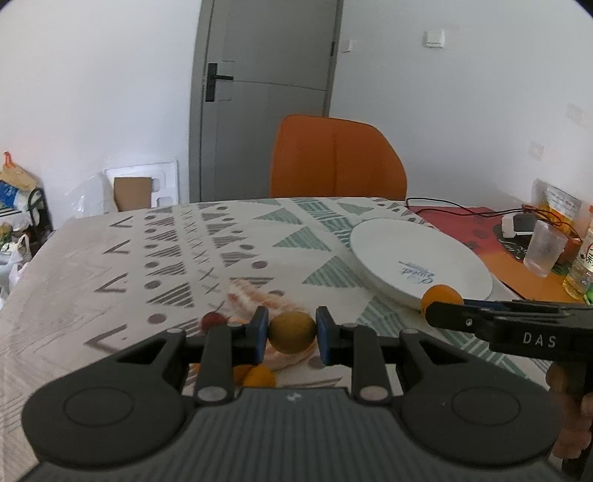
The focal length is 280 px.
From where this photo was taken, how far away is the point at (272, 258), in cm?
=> Estimated at 34.4 cm.
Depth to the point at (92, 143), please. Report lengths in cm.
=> The point at (92, 143) sits about 119.1 cm away.
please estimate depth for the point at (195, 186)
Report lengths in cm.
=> Depth: 158.7 cm.
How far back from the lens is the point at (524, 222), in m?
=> Close to 0.513 m.
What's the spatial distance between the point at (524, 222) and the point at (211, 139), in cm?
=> 155.8 cm or so.
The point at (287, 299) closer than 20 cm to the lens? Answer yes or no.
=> No
